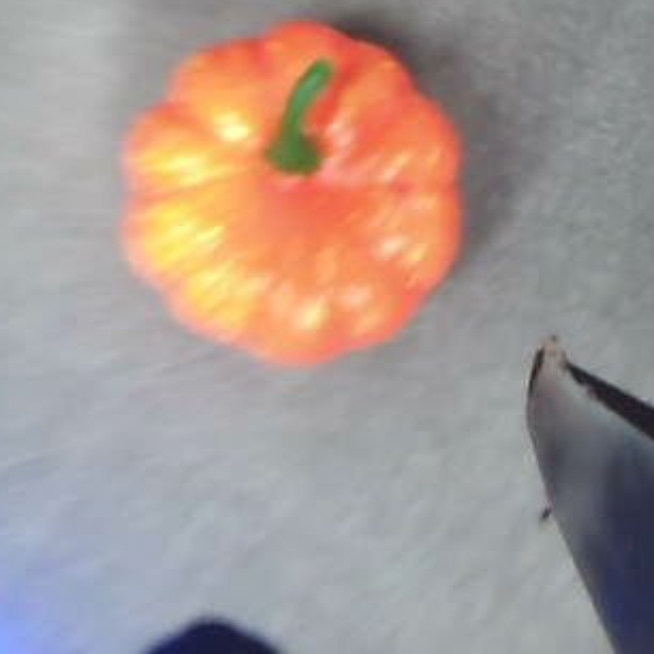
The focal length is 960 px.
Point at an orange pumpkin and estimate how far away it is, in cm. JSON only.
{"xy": [291, 223], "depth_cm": 22.0}
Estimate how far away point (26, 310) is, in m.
0.277
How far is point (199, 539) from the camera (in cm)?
26.6
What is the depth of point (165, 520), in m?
0.267
